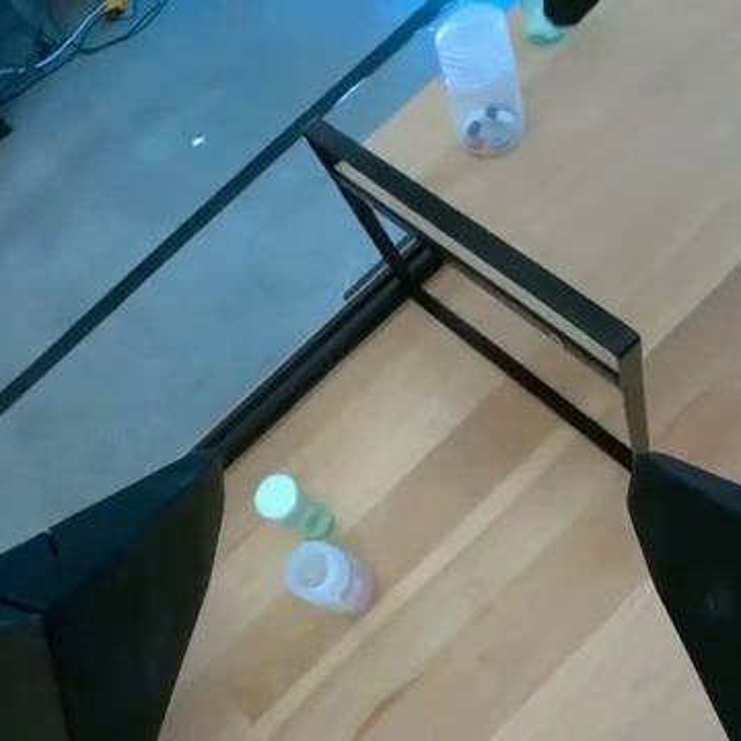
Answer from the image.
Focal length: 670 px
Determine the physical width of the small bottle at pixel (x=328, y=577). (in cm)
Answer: Approximately 3.0 centimeters.
